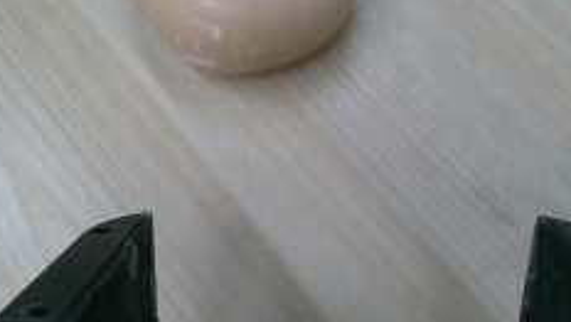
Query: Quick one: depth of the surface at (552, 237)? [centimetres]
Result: 8 cm.
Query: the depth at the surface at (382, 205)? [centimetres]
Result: I'd estimate 13 cm.
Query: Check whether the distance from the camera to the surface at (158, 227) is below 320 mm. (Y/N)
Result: Y
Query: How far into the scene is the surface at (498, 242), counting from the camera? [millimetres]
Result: I'd estimate 124 mm.
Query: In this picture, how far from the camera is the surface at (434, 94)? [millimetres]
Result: That's 135 mm.
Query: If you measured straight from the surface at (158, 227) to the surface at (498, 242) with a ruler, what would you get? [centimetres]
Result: I get 8 cm.
